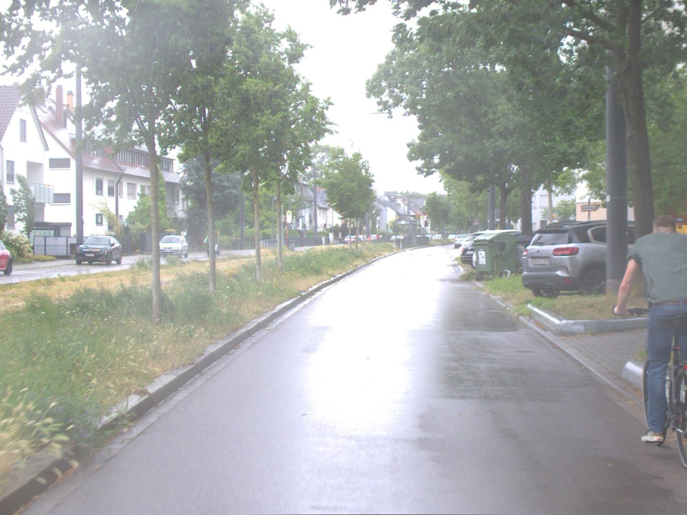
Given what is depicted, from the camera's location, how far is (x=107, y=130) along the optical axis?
19715 millimetres

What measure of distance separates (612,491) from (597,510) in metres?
0.46

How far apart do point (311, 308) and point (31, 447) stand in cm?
1872

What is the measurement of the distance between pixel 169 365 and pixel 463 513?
7.00 meters

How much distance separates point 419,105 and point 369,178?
2958 centimetres

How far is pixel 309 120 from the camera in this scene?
32.6 m

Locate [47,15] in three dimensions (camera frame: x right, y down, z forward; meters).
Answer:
(-3.89, -3.15, 19.36)

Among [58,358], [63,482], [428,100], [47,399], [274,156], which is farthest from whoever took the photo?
[428,100]

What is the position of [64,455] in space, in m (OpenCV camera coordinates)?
(-1.69, 1.19, 8.94)

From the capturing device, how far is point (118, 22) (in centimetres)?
1853

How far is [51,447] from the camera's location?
29.7ft

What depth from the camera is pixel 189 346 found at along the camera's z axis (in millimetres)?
16129

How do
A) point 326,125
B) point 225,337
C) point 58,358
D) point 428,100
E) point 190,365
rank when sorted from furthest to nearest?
point 428,100
point 326,125
point 225,337
point 190,365
point 58,358

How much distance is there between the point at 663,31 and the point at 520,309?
7.06 meters

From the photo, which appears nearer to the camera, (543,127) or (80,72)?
(80,72)

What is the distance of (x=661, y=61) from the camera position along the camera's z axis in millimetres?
23654

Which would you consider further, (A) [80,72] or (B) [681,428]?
(A) [80,72]

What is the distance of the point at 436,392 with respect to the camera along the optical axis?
14.0m

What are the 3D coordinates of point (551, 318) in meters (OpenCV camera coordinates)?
(3.50, 1.02, 24.69)

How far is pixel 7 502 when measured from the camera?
25.0ft

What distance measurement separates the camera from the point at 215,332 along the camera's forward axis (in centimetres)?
1904

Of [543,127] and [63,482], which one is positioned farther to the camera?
[543,127]

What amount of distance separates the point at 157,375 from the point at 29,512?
19.6 ft
